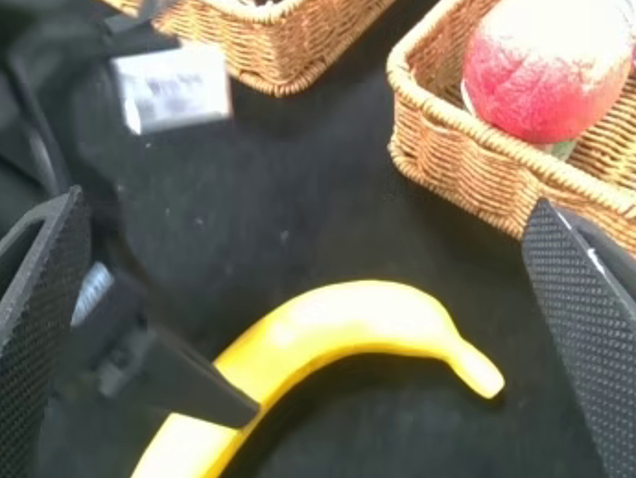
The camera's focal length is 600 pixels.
Query: What depth would a depth sensor at the camera report for the point at (439, 382)?
Result: 29.0 cm or so.
Query: Could you estimate how far the point at (338, 322) is from the camera?
Result: 28.2 cm or so.
Query: Which of the point at (292, 96) or the point at (587, 39) is the shorter distance from the camera?
Result: That's the point at (587, 39).
Query: What's the z-distance of the point at (177, 358) from the camera?
Result: Approximately 21.0 cm.
Query: From where this photo was taken, how far away is the point at (139, 237)?
Result: Approximately 35.2 cm.
Query: Camera distance of the point at (253, 172)?
Result: I'd estimate 36.5 cm.
